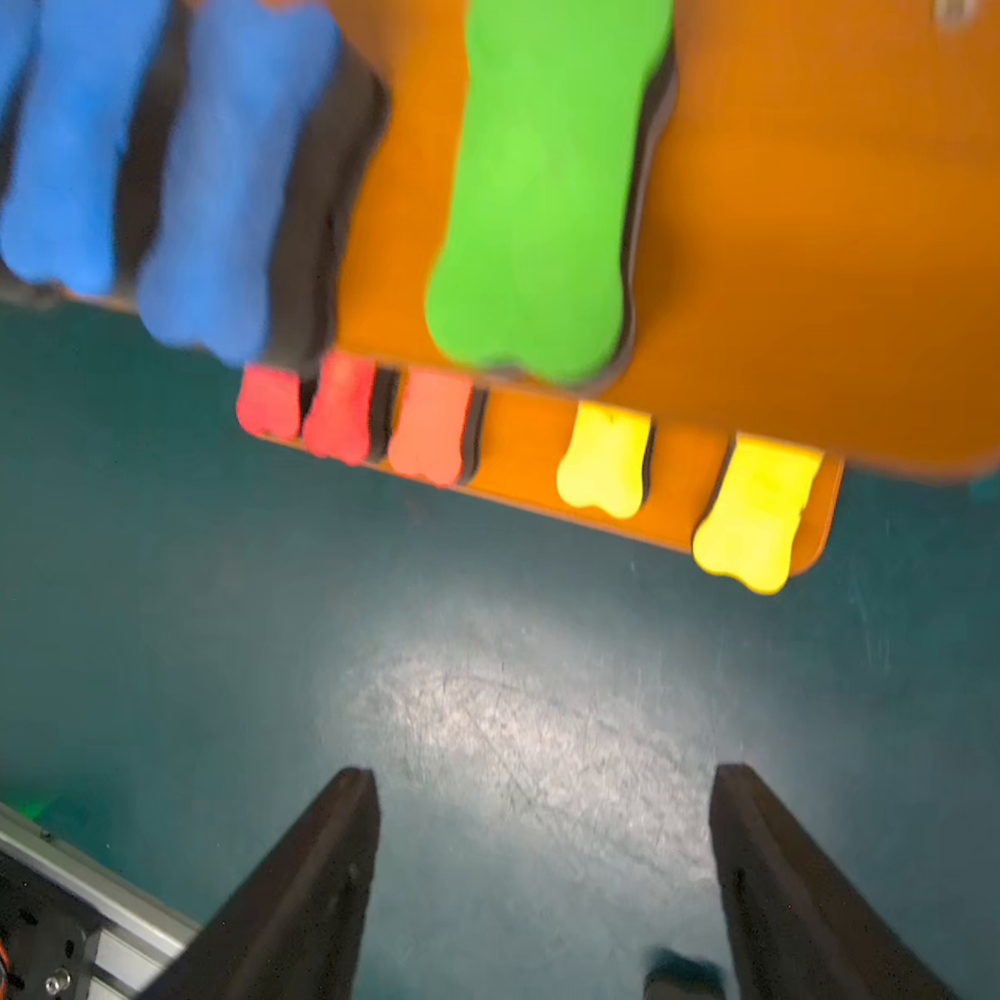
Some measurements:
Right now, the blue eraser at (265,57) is 14.8 centimetres from the gripper tips.
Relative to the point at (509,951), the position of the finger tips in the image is higher.
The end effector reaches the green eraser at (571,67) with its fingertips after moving 0.3 centimetres to the right, 10.6 centimetres up and 6.2 centimetres forward.
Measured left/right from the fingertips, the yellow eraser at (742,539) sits 8.1 centimetres to the right.
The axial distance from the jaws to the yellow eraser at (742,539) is 13.0 centimetres.
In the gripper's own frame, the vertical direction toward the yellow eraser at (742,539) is down.
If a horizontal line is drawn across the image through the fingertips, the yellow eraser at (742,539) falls above it.
